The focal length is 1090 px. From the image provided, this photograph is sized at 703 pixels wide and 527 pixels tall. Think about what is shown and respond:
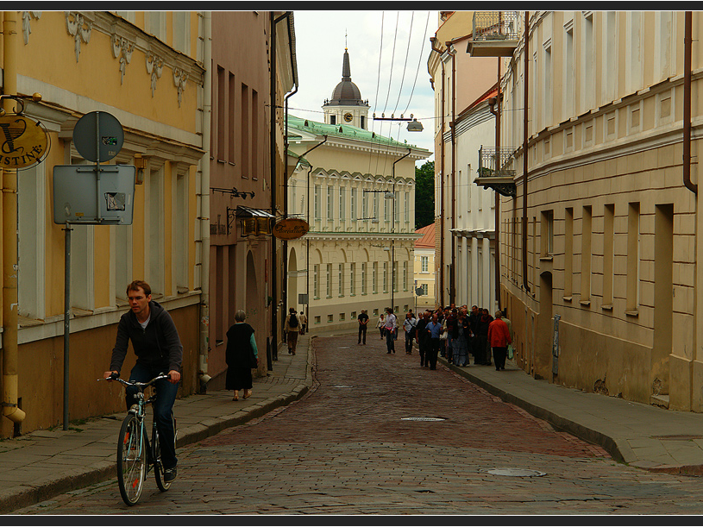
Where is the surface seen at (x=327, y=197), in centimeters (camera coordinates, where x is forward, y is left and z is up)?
(6960, 153, 422)

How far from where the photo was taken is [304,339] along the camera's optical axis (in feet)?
181

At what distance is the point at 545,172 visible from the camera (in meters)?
24.8

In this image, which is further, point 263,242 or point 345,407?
point 263,242

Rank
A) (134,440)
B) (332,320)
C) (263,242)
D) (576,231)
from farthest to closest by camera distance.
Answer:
(332,320) → (263,242) → (576,231) → (134,440)

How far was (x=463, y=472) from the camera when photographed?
394 inches

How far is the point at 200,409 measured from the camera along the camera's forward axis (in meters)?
16.1

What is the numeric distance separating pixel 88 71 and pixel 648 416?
28.4 ft

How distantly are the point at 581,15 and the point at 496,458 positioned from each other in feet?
40.6

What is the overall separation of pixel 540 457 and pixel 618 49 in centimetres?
943

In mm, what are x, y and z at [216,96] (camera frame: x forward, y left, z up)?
(20912, 2579, 3188)

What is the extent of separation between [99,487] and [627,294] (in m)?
11.2

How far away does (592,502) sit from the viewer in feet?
27.3

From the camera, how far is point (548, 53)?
25.3 meters

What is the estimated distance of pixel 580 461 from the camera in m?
11.7

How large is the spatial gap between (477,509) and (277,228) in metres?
19.6

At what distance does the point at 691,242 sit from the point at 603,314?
15.6 feet

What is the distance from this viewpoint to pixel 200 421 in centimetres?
1436

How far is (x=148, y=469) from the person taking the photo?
866 cm

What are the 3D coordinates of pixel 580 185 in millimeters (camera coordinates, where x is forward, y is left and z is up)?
(21232, -4449, 1511)

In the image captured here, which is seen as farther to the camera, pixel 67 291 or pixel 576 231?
pixel 576 231

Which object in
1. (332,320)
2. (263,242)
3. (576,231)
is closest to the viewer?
(576,231)

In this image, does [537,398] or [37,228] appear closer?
[37,228]
